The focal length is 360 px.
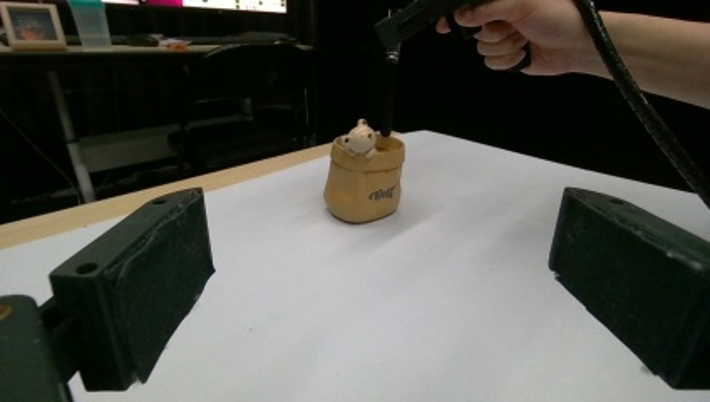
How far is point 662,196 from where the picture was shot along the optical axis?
1.616 feet

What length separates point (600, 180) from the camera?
538 mm

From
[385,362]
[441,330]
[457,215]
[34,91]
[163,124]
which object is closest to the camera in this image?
[385,362]

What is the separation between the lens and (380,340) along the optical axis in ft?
0.799

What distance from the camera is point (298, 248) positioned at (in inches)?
13.29

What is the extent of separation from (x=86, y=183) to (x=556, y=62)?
68.36 inches

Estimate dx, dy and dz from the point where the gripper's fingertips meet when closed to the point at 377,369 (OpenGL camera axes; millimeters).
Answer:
(4, -101, -111)

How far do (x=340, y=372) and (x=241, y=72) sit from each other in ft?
4.021

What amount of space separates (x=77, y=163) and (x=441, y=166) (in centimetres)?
155.1

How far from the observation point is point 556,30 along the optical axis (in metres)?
0.317

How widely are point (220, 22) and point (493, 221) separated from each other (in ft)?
7.533

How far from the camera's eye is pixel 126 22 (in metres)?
1.846

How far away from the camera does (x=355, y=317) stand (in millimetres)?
262

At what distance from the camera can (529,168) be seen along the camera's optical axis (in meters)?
0.568

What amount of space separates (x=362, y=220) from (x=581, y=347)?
8.41 inches

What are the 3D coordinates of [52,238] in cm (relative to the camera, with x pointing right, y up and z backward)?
(-28.0, -3.5, -33.3)

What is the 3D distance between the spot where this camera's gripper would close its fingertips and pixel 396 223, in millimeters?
281

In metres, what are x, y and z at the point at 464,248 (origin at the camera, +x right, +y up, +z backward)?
(0.106, -0.046, -0.351)

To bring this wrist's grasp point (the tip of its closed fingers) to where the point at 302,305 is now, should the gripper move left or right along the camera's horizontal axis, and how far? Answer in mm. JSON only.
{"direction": "left", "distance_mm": 49}

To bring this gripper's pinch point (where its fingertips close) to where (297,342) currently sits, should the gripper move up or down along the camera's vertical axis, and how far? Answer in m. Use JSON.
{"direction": "down", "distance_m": 0.091}

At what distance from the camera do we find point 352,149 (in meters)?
0.347

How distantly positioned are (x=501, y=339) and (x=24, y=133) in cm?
213.6

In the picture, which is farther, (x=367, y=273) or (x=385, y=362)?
(x=367, y=273)

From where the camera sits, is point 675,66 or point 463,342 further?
point 675,66

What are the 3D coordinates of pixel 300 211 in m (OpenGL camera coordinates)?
(-0.061, -0.012, -0.404)

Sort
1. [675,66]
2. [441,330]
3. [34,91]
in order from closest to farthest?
1. [441,330]
2. [675,66]
3. [34,91]

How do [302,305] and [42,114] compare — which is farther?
[42,114]
